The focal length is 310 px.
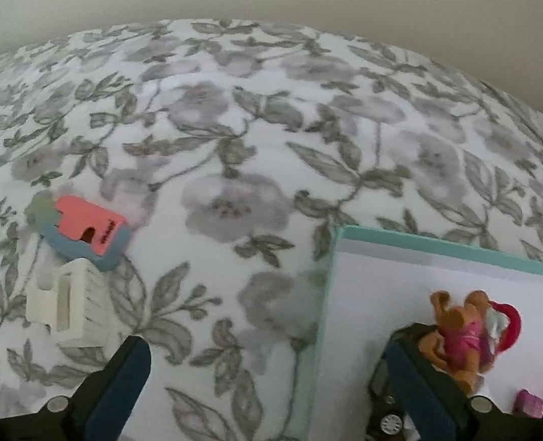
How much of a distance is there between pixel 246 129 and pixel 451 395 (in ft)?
0.758

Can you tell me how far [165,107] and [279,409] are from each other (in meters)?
0.264

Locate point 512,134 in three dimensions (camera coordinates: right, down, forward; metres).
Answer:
(0.276, -0.109, 0.269)

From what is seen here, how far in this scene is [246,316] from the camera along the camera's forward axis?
0.177 metres

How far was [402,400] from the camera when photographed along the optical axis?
8.8cm

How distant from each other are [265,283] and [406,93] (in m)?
0.245

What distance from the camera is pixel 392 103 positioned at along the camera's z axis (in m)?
0.273

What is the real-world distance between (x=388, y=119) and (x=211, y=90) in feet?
0.545

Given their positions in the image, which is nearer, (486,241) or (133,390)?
(133,390)

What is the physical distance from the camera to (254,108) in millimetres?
259

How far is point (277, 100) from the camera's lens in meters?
0.255

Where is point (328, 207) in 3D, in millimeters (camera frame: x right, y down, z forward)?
(40, -10, 214)

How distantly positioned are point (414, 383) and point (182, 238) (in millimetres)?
165

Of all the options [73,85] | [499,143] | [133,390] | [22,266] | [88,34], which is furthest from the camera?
[88,34]

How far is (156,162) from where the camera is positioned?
23.4cm

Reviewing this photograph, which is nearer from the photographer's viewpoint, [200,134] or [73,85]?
[200,134]

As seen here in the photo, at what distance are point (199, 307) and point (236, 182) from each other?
0.304 ft

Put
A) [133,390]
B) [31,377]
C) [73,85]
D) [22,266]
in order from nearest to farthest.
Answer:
[133,390] < [31,377] < [22,266] < [73,85]

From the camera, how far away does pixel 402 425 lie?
11.3 centimetres

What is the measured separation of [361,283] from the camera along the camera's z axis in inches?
7.22

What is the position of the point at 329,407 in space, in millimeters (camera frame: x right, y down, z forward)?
(33, 103, 148)

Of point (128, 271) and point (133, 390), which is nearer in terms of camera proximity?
point (133, 390)

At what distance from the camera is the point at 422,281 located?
18.3 centimetres
